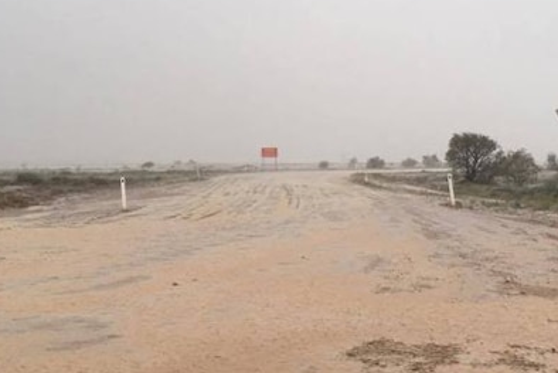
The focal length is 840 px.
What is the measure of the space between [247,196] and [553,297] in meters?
24.8

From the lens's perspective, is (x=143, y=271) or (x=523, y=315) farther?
(x=143, y=271)

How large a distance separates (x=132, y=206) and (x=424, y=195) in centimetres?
1443

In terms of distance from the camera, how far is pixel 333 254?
1445 centimetres

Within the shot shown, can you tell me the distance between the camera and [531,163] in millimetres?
51981

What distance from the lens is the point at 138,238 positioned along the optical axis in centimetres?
1704

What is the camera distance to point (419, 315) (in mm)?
9103

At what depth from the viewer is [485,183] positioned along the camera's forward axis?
53878 millimetres

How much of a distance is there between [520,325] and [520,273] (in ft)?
13.4

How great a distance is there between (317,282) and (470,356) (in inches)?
166

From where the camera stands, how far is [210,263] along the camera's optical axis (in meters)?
13.2

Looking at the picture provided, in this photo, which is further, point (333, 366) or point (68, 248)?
point (68, 248)

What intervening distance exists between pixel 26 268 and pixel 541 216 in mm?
16884

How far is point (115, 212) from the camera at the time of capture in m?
26.1

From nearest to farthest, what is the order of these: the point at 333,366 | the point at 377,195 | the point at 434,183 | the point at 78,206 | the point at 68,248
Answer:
the point at 333,366
the point at 68,248
the point at 78,206
the point at 377,195
the point at 434,183

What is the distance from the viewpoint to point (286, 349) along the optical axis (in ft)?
24.5

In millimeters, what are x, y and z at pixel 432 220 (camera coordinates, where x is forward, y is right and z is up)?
(22445, 4131, -903)

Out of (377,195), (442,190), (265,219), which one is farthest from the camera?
(442,190)

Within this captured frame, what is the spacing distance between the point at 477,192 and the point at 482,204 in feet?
43.1

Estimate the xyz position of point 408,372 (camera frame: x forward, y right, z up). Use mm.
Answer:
(6691, 1024, -1452)

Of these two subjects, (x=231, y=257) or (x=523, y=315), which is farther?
(x=231, y=257)

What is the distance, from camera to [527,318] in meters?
8.92

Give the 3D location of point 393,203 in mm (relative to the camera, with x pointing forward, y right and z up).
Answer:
(29985, 4098, -598)
